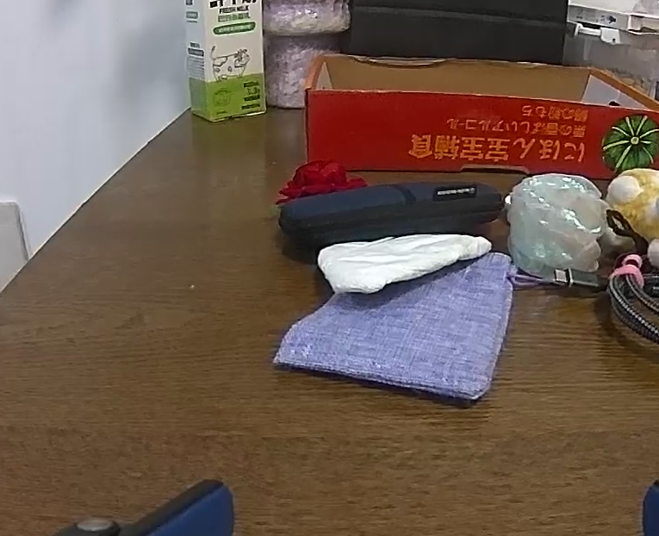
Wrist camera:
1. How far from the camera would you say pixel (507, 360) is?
29.7 cm
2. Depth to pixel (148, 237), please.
43.9 cm
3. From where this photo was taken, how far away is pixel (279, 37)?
74.1 cm
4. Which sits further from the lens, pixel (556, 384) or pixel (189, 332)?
Pixel (189, 332)
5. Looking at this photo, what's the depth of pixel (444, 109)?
51.5 cm
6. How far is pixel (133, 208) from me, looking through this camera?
49.0 cm
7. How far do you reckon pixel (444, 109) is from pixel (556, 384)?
30.0 cm
